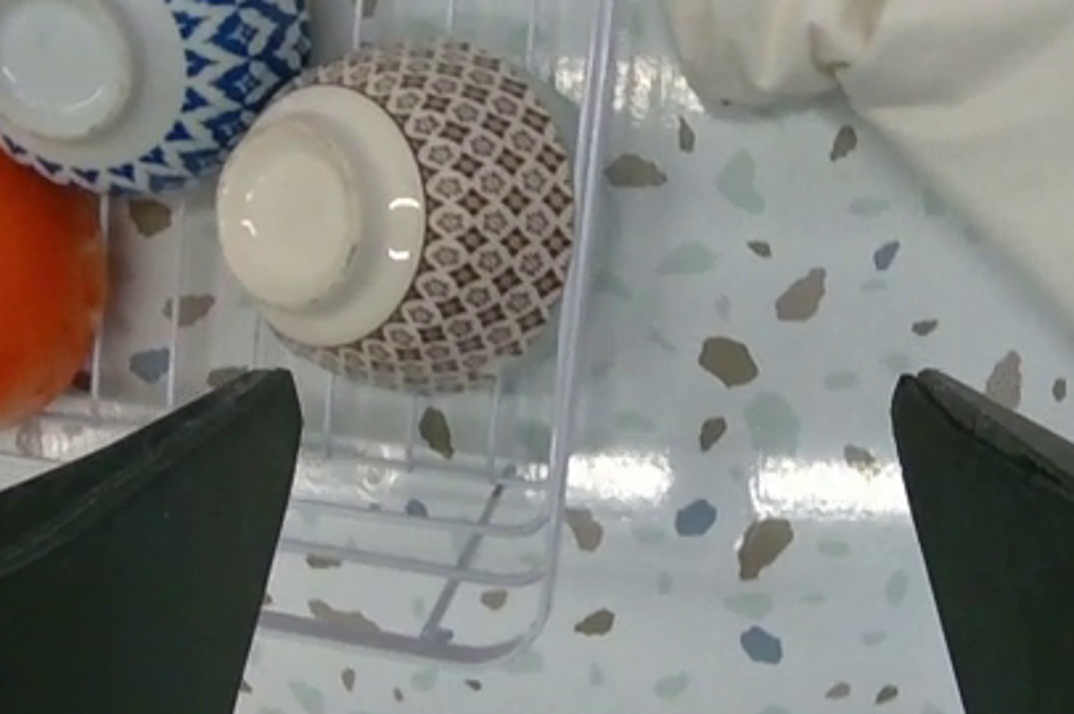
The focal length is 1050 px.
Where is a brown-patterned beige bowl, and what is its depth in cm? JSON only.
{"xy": [395, 207], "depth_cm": 28.3}
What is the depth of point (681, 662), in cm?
37.6
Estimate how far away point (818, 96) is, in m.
0.358
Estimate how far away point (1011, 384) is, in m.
0.355
